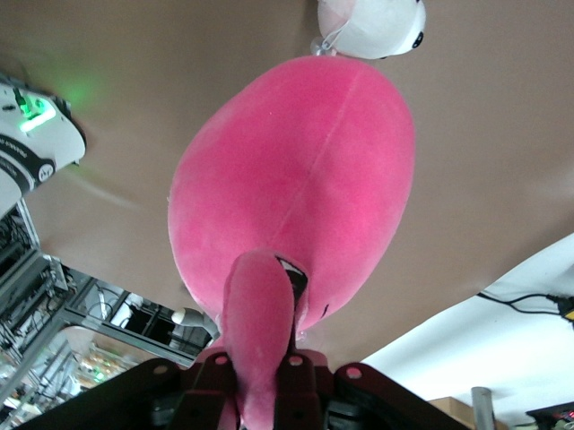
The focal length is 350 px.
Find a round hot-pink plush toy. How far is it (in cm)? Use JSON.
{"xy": [296, 174], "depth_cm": 18.4}
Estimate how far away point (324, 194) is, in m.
0.18
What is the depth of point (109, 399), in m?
0.10
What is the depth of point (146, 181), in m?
0.83
